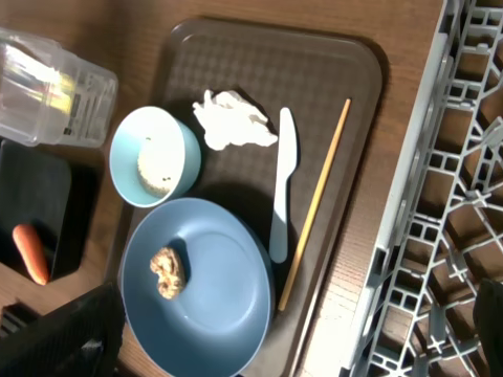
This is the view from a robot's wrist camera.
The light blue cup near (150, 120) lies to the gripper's left.
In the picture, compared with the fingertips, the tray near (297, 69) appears higher.
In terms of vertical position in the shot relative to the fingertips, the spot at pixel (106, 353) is further down.
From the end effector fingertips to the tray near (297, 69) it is 0.33 m.
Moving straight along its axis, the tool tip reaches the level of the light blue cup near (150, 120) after 0.34 m.
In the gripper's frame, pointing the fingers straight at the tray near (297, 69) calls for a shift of 0.01 m left and 0.03 m up.
